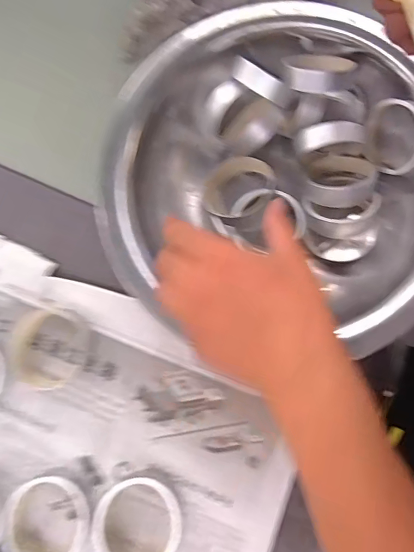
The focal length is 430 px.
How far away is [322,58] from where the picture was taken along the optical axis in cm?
36.7

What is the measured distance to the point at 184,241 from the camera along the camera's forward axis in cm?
31.3

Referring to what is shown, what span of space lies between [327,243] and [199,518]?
24.7cm

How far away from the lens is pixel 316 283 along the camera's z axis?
28.7 centimetres

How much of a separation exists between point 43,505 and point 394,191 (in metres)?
0.400

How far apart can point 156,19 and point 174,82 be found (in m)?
0.107

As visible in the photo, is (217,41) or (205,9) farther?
(205,9)

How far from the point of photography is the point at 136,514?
0.417 m

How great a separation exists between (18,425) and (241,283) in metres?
0.270

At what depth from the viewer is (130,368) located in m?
0.424

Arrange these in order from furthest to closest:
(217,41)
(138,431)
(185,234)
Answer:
(138,431) > (217,41) > (185,234)

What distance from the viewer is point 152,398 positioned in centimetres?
41.7

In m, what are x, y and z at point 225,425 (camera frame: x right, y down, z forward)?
(0.021, 0.121, 0.402)

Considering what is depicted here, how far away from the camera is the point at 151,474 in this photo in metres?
0.409

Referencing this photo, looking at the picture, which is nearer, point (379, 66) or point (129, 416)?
point (379, 66)

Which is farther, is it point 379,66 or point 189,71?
point 189,71

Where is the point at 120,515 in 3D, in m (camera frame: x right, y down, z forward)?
(-0.063, 0.187, 0.416)

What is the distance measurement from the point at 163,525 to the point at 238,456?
8.1 centimetres

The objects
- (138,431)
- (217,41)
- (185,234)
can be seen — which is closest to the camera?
(185,234)

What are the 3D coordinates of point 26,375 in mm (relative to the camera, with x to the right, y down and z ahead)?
(-152, 79, 438)

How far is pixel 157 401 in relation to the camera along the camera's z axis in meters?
0.416

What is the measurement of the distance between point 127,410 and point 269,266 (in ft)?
0.692

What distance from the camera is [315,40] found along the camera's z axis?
0.359 metres
